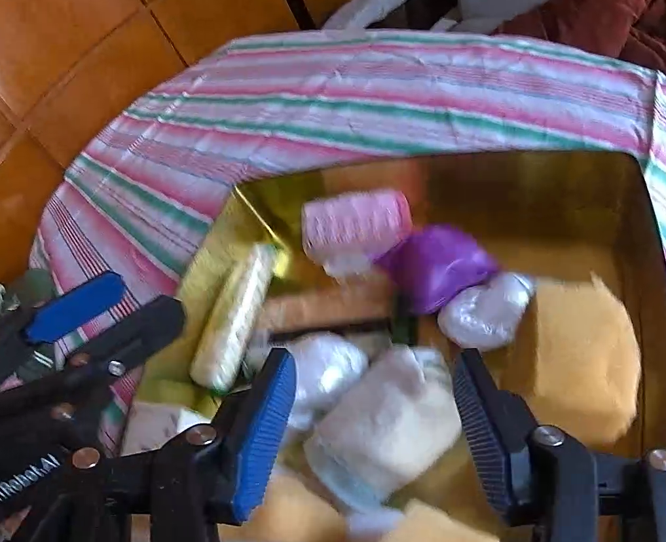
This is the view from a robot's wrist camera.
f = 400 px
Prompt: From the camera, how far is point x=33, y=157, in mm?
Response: 655 millimetres.

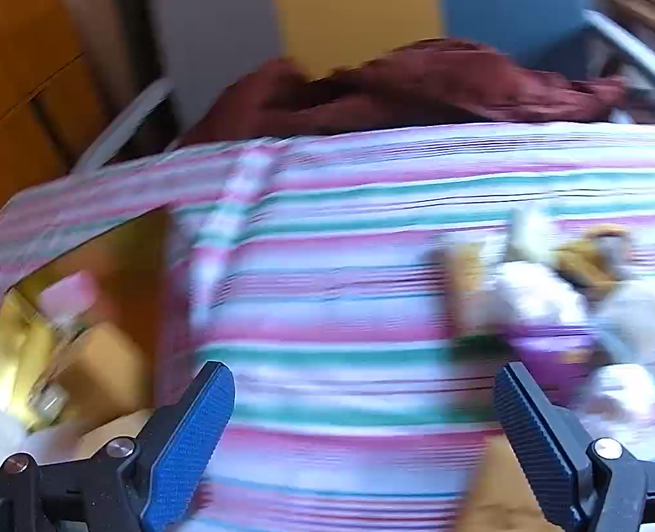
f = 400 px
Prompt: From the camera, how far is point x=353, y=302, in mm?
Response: 312 millimetres.

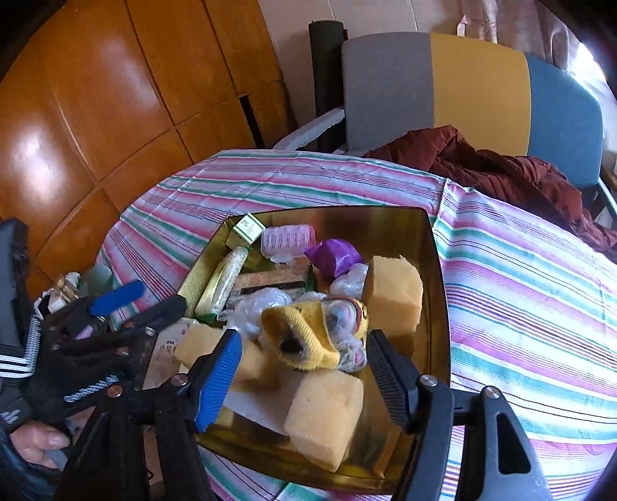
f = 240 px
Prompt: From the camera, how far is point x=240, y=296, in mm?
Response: 269 millimetres.

